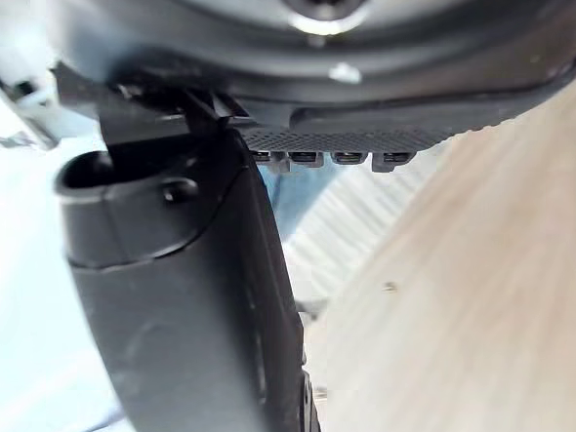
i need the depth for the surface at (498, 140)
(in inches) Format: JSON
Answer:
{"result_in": 11.6}
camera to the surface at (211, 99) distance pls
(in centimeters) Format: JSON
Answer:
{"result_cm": 5.3}
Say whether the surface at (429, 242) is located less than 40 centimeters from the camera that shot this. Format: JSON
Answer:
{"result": true}
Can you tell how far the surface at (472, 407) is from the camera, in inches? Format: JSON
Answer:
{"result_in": 6.9}
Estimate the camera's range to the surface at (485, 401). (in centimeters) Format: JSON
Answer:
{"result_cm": 17.8}
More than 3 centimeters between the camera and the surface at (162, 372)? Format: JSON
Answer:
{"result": true}
